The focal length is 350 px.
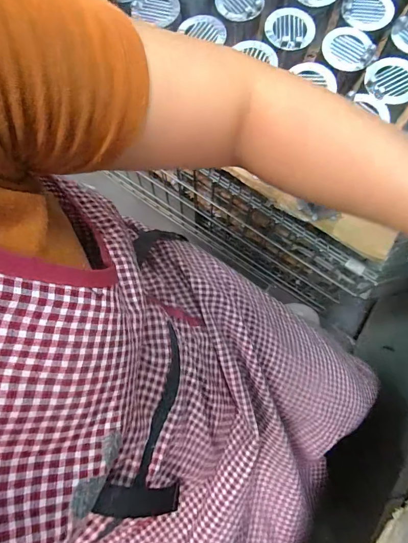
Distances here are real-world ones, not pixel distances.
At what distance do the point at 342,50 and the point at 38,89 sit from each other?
586mm

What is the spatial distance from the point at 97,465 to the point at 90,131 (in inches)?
7.31

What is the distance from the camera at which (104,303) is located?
0.663ft

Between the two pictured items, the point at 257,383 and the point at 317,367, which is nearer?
the point at 257,383

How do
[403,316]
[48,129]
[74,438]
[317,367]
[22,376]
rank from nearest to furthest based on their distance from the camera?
[48,129] < [22,376] < [74,438] < [317,367] < [403,316]

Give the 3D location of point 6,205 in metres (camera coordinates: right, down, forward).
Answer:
(-0.091, -0.031, 0.158)

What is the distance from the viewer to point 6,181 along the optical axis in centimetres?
15.8

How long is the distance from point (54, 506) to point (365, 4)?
76.4cm

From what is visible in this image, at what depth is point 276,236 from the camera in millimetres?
762

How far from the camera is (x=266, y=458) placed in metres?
0.456

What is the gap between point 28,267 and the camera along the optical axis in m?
0.165

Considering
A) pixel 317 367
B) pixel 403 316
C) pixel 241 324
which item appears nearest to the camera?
pixel 241 324

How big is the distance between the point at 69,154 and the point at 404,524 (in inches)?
14.24

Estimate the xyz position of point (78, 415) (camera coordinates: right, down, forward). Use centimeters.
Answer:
(-6.8, 7.8, 19.9)

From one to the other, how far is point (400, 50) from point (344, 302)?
21.55 inches

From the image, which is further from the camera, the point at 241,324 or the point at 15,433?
the point at 241,324

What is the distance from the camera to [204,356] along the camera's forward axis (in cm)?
37.8

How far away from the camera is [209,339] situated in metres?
0.385

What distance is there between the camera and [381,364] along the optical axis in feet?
2.477

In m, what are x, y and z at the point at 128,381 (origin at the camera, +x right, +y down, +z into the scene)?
(-0.048, 0.069, 0.230)

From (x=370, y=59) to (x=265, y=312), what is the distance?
1.487 ft

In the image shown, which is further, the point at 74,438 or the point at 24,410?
the point at 74,438

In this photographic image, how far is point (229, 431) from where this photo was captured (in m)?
0.420
